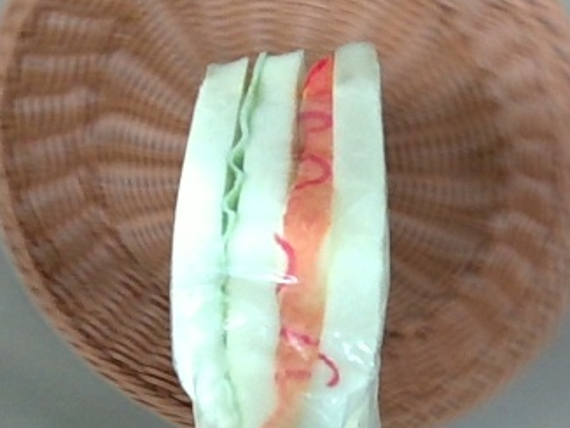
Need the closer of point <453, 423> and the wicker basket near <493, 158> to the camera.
The wicker basket near <493, 158>.

